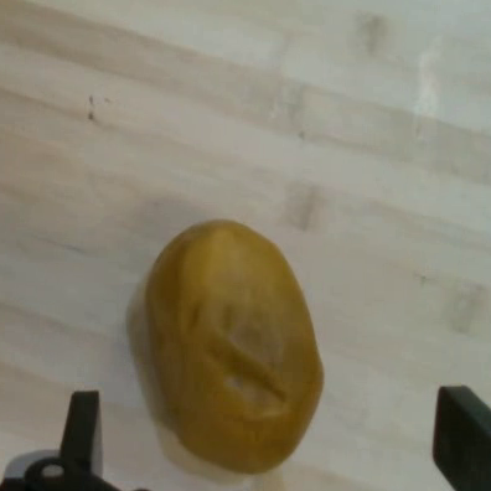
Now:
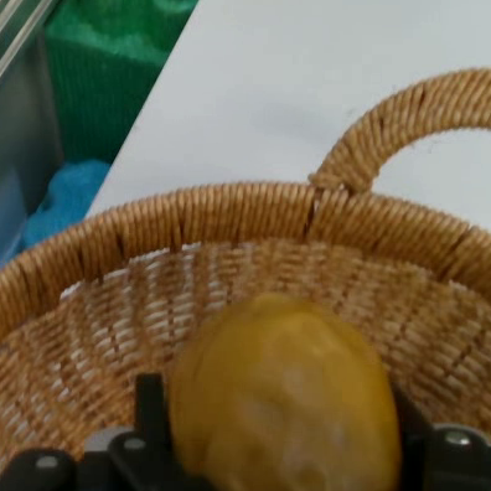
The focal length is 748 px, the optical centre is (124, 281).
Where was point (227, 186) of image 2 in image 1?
out of view
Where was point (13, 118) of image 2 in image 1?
out of view
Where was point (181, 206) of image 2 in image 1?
out of view
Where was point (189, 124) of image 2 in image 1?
out of view
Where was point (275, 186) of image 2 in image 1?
out of view
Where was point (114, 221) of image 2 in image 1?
out of view
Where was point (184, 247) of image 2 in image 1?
out of view
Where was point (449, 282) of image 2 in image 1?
out of view
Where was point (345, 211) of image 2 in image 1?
out of view
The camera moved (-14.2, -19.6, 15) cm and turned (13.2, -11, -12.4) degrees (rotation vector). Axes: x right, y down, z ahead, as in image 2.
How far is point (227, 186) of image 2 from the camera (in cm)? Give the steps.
Match in image 1: out of view, so can't triangulate
Depth ~ 27.0 cm
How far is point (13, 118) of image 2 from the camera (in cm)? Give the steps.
Match in image 1: out of view, so can't triangulate
Depth ~ 72.9 cm
